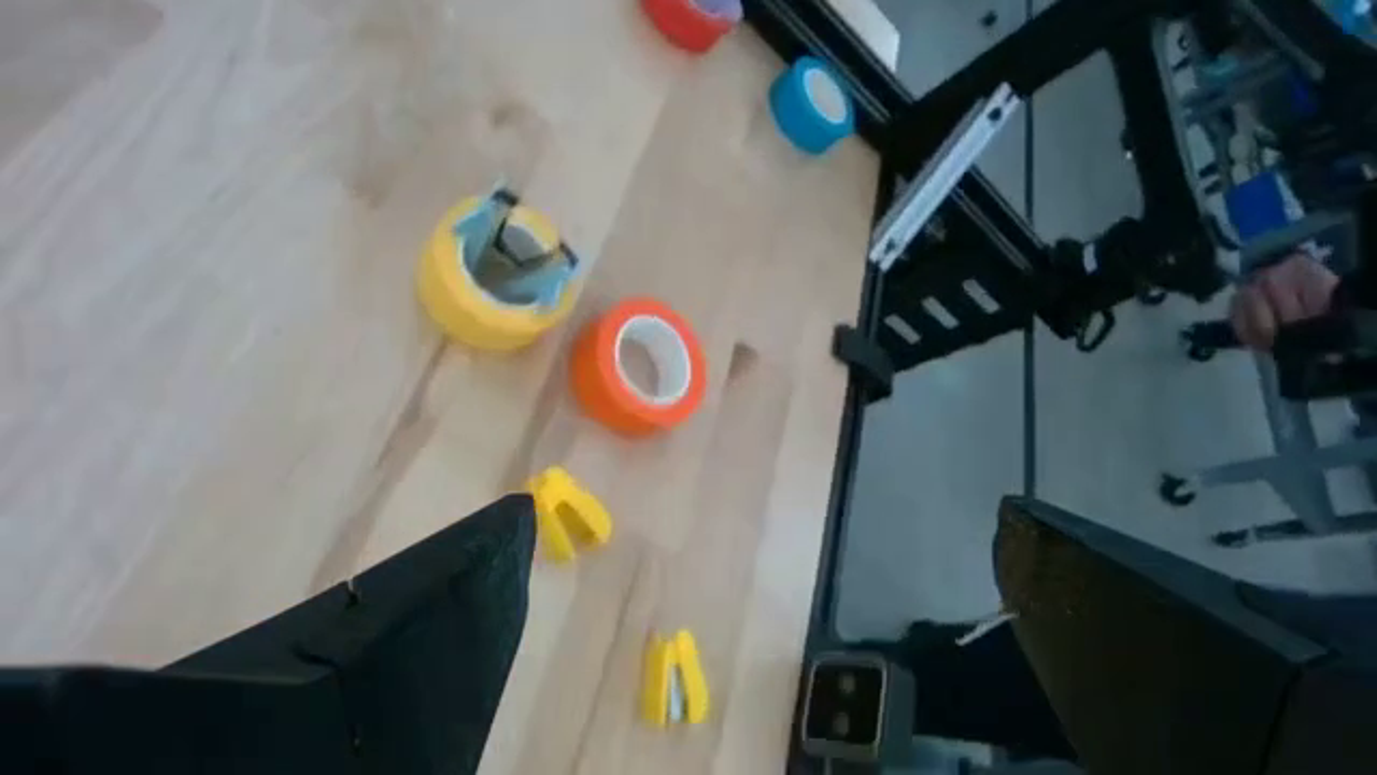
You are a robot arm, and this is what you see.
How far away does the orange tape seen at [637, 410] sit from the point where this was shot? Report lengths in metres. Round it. 0.31
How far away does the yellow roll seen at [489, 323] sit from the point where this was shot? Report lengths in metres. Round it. 0.28
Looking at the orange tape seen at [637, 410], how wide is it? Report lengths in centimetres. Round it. 7
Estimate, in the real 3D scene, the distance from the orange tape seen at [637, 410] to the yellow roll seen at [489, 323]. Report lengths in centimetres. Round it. 7
